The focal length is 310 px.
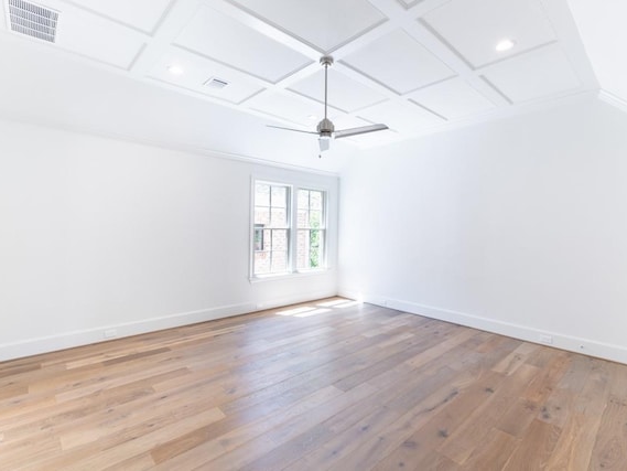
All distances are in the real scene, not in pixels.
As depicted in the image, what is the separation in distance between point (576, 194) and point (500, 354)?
208 centimetres

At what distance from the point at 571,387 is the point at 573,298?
4.13 ft

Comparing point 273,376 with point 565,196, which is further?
point 565,196

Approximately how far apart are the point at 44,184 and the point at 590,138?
20.4 feet

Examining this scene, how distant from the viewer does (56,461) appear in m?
1.95

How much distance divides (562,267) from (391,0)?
3.57 m

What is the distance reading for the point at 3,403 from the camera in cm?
260

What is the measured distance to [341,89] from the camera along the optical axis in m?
3.55

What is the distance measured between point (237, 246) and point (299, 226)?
139cm

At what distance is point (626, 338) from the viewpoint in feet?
10.9

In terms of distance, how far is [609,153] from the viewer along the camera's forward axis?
340cm

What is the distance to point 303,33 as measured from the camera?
8.41ft

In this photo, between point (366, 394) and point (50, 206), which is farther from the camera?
point (50, 206)

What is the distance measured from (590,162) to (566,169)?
0.22 m

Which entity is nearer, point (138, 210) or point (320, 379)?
point (320, 379)

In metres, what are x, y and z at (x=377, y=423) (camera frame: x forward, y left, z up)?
(2.33, -0.48, -1.40)

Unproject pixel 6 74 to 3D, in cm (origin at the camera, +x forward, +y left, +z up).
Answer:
(296, 285, 149)

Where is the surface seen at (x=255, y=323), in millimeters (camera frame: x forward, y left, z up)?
(4714, 872, -1322)

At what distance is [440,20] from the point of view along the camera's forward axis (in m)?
2.36

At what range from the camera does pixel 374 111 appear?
13.7 feet

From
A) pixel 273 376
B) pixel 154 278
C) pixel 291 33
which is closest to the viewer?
pixel 291 33

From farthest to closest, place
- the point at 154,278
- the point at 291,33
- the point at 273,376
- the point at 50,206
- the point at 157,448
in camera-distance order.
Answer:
the point at 154,278
the point at 50,206
the point at 273,376
the point at 291,33
the point at 157,448

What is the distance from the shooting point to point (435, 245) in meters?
4.95
